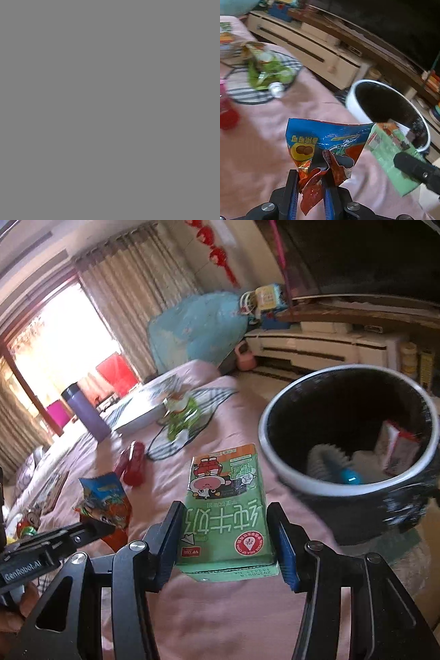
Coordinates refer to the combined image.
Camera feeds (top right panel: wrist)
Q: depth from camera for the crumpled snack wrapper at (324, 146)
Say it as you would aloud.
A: Ten centimetres.
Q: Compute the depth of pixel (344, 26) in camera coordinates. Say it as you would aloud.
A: One hundred fifteen centimetres.
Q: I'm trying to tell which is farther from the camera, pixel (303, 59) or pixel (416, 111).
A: Pixel (303, 59).
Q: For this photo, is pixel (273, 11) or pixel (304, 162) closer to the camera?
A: Pixel (304, 162).
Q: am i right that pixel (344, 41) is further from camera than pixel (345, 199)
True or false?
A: True.
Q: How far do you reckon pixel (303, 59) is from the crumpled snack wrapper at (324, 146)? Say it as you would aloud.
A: One hundred twenty-five centimetres.
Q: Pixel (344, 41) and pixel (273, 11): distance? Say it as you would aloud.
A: Seventy-five centimetres.
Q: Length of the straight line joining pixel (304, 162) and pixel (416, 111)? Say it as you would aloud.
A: Thirty-seven centimetres.
